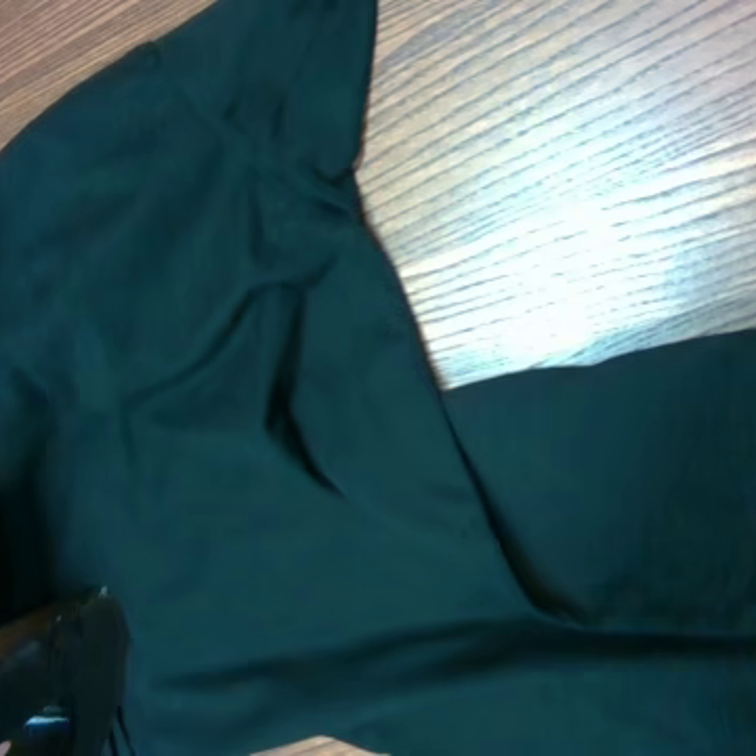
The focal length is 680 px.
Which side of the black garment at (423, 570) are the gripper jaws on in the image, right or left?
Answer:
right
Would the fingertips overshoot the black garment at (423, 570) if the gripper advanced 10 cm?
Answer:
no
